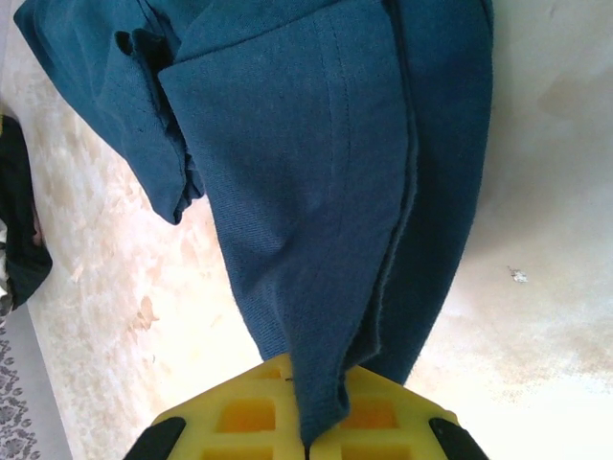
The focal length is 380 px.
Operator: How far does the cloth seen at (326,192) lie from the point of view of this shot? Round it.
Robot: around 13 cm
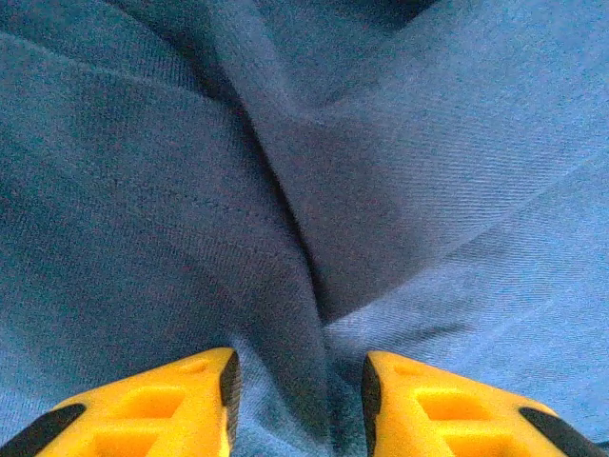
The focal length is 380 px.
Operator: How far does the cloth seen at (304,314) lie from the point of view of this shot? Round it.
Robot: around 9 cm
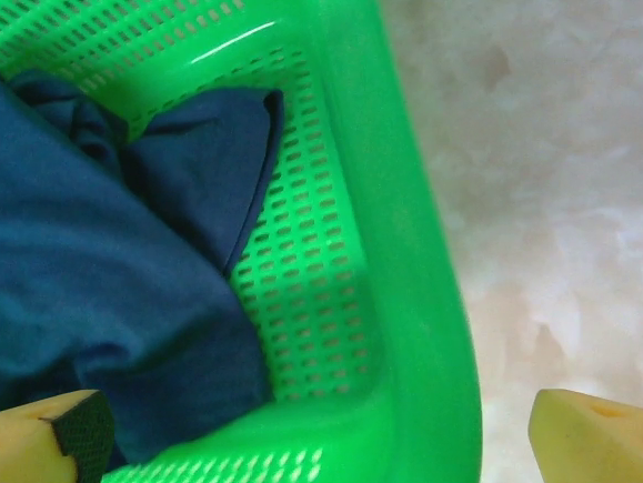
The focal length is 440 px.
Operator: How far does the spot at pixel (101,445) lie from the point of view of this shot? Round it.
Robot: around 9 cm
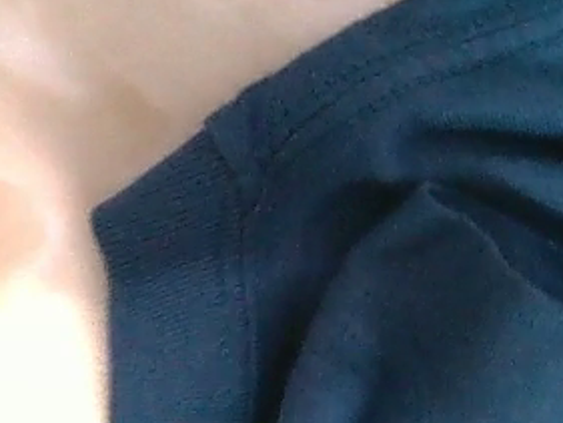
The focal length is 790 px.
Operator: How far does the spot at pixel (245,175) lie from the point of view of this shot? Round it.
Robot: around 13 cm
